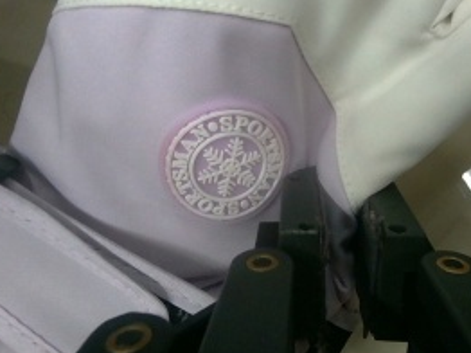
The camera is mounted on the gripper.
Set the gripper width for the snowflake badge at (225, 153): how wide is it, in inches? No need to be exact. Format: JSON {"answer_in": 1}
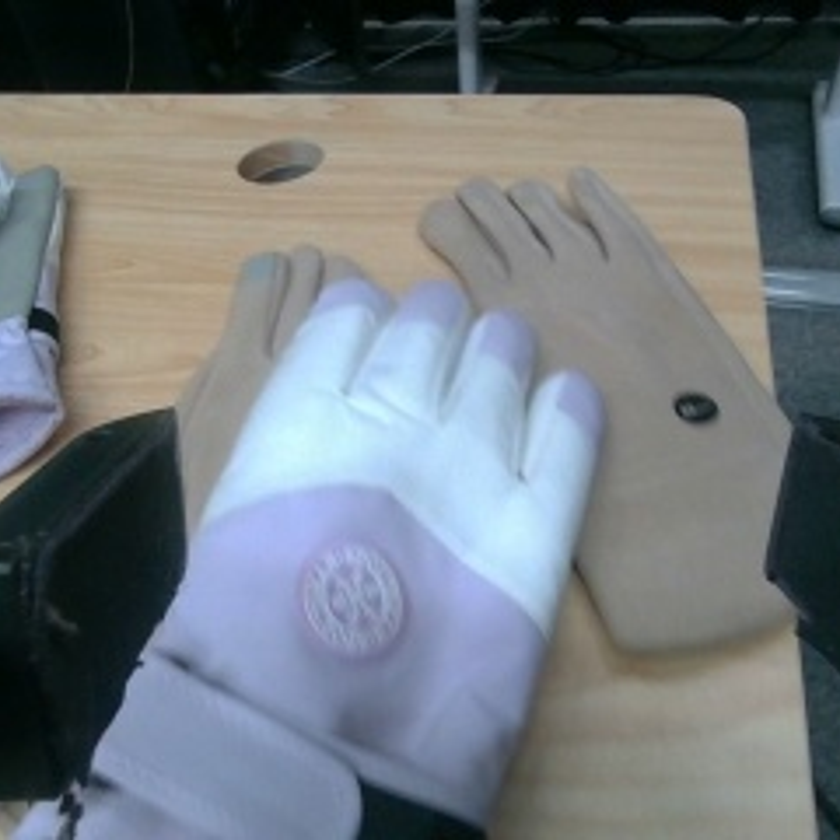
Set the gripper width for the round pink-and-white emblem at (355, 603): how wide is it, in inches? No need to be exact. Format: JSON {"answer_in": 1}
